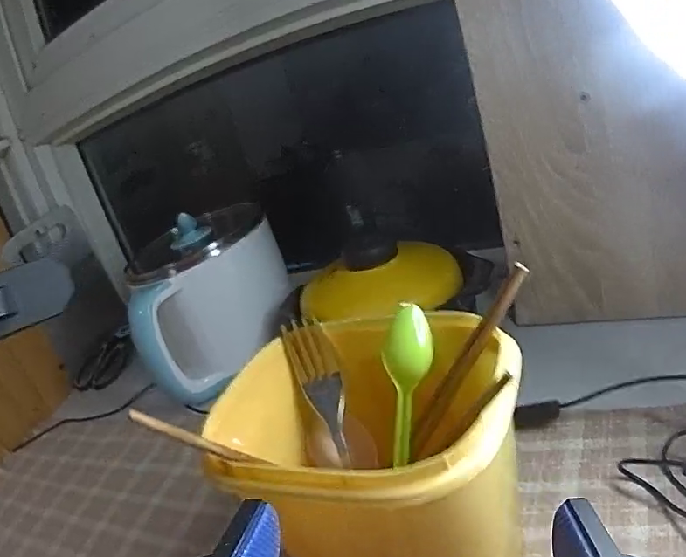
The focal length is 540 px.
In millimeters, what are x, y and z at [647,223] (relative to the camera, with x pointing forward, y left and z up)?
(400, -252, 54)

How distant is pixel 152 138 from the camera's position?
695mm

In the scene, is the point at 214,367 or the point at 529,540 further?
the point at 214,367

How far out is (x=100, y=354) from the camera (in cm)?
73.1

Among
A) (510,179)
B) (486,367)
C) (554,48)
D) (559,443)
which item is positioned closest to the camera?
(486,367)

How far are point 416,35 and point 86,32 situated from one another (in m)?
0.408

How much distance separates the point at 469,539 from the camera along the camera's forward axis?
0.202 m

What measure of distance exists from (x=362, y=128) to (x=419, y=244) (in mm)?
187

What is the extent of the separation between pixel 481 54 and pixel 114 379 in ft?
1.936

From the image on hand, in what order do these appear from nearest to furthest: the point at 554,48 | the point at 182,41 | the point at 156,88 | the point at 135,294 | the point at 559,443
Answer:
the point at 559,443 < the point at 554,48 < the point at 135,294 < the point at 182,41 < the point at 156,88

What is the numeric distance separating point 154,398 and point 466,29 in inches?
19.67

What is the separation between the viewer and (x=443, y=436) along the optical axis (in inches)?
10.13

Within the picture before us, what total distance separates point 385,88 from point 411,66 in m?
0.038

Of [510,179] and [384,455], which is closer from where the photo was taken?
[384,455]

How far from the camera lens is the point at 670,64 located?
7.32 inches

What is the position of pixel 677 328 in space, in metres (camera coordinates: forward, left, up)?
(0.402, -0.289, -0.035)

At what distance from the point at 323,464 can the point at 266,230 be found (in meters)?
0.316

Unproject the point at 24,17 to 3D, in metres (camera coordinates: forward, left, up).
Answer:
(0.597, 0.454, 0.384)

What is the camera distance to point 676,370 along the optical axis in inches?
14.10

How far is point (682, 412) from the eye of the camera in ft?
1.036

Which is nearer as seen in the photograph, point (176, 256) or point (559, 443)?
point (559, 443)

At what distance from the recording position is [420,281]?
43.3 centimetres

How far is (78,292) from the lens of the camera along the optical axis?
2.435 feet
